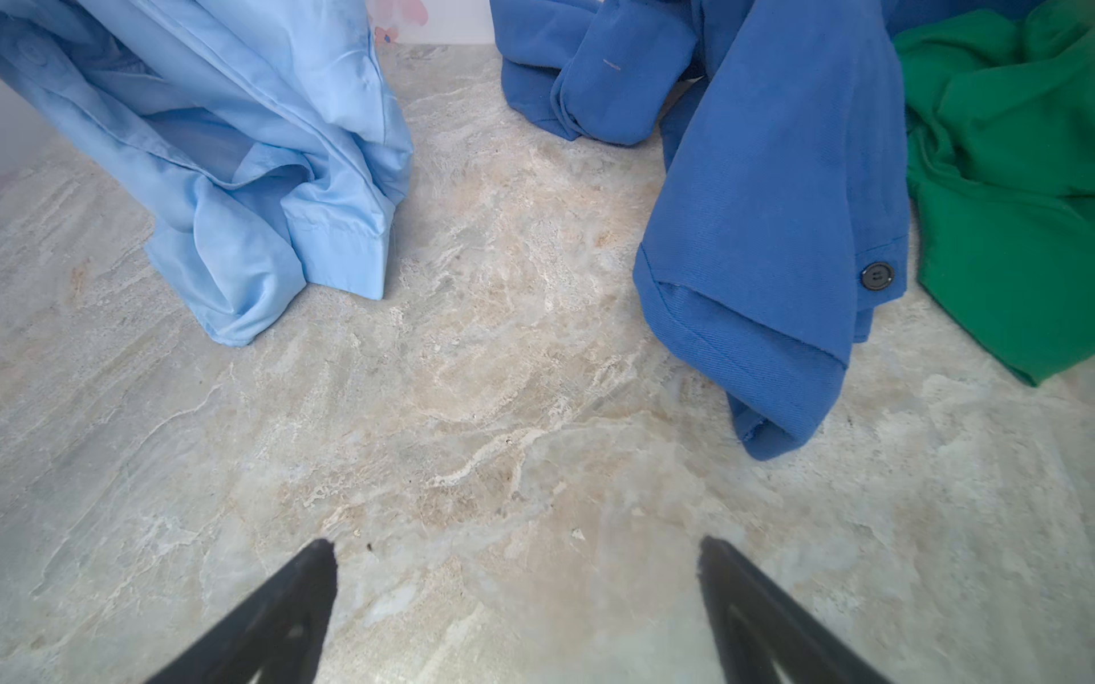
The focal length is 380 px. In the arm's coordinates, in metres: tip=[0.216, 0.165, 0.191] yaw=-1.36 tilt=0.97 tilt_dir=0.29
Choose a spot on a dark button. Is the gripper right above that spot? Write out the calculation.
Dark button: pixel (876, 276)
Going straight down, the gripper lands at: (550, 559)
Offset right in the picture ≈ 0.251 m
Offset up in the picture ≈ 0.173 m
Picture right, in the arm's axes = (cos(yaw), sin(yaw)) = (cos(-1.36), sin(-1.36)) = (0.209, -0.978)
Picture up, in the arm's axes = (-sin(yaw), cos(yaw)) = (0.978, 0.209)
Move = offset right × picture right + offset up × picture up = 0.251 × (0.209, -0.978) + 0.173 × (0.978, 0.209) = (0.222, -0.209) m
Goal = tip + move = (0.216, 0.165) + (0.222, -0.209) = (0.438, -0.044) m
Distance to move = √(0.222² + (-0.209)²) = 0.305 m
Lined up (within 0.02 m)? 0.305 ≥ 0.02, so no
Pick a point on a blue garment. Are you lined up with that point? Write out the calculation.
Blue garment: pixel (230, 103)
Going straight down, the gripper lands at: (550, 559)
Offset right in the picture ≈ -0.234 m
Offset up in the picture ≈ 0.293 m
Picture right, in the arm's axes = (cos(yaw), sin(yaw)) = (cos(-1.36), sin(-1.36)) = (0.209, -0.978)
Picture up, in the arm's axes = (-sin(yaw), cos(yaw)) = (0.978, 0.209)
Move = offset right × picture right + offset up × picture up = -0.234 × (0.209, -0.978) + 0.293 × (0.978, 0.209) = (0.238, 0.290) m
Goal = tip + move = (0.216, 0.165) + (0.238, 0.290) = (0.454, 0.455) m
Distance to move = √(0.238² + 0.290²) = 0.375 m
Lined up (within 0.02 m)? 0.375 ≥ 0.02, so no
